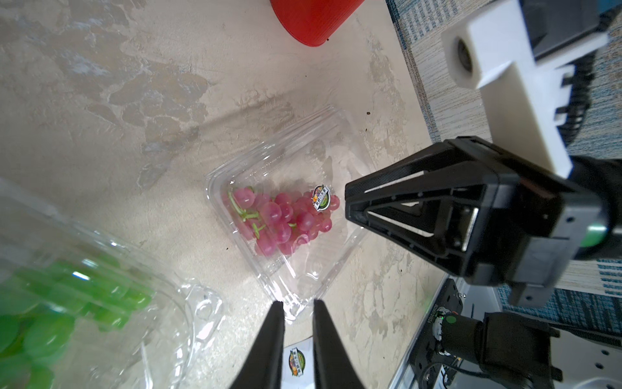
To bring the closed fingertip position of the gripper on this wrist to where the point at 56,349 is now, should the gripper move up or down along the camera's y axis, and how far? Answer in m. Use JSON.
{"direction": "down", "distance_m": 0.028}

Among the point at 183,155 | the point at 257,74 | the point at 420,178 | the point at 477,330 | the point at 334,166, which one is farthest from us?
the point at 477,330

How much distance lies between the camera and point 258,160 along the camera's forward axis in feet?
0.792

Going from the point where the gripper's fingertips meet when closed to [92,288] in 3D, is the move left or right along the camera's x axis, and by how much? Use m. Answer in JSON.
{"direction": "left", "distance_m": 0.119}

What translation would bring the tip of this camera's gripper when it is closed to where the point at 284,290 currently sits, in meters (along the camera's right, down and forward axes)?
(-0.018, 0.054, 0.142)

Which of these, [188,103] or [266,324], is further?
[188,103]

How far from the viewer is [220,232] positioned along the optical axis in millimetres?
208

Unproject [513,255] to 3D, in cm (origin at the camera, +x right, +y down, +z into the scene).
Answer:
(11.1, 3.3, 11.3)

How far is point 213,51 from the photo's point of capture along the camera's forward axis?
230mm

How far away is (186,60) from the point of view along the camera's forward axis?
213 millimetres

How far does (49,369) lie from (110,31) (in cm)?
22.6

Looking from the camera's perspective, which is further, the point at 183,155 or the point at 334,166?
the point at 334,166

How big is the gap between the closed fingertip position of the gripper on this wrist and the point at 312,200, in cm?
10.5

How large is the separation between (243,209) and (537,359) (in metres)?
0.413

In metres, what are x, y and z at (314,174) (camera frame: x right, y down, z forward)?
(0.018, -0.017, 0.285)

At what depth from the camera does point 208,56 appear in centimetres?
22.6

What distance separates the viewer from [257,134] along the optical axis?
9.68 inches

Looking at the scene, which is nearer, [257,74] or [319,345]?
[319,345]

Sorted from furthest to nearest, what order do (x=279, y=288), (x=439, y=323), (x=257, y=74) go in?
(x=439, y=323) → (x=257, y=74) → (x=279, y=288)

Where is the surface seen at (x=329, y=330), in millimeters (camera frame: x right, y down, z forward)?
(9, 42, 69)

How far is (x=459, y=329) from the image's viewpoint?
1.179ft

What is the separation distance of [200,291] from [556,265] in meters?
0.235

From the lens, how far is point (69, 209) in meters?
0.152

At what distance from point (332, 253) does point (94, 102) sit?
10.72 inches

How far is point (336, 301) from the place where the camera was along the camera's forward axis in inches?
10.88

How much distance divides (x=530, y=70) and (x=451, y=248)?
0.094 m

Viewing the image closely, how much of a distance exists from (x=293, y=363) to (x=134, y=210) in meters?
0.206
